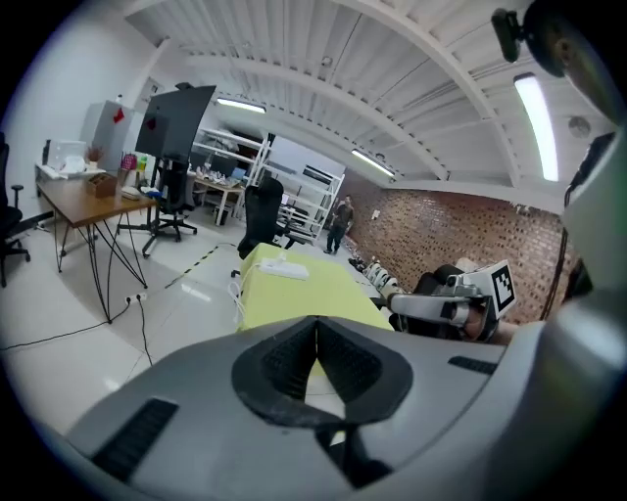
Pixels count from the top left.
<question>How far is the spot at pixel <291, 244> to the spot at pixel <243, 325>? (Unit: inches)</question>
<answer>around 50.6 inches</answer>
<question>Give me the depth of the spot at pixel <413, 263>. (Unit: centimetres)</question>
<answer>around 259.4 centimetres</answer>
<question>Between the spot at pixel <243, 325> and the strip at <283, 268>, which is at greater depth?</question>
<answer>the strip at <283, 268></answer>
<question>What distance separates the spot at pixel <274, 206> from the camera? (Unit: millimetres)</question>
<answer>around 1473 millimetres</answer>
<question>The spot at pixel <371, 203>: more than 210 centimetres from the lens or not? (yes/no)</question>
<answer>yes</answer>
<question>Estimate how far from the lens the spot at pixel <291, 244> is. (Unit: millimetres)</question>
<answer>around 1603 millimetres</answer>
